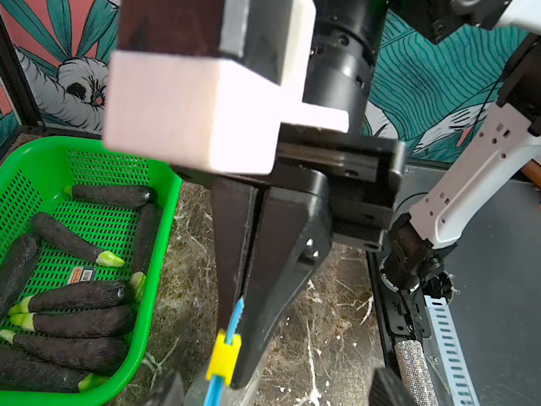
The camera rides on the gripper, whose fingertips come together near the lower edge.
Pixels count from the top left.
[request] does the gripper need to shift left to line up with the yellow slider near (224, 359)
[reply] Yep
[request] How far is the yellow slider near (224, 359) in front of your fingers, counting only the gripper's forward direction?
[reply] Still 2 centimeters.
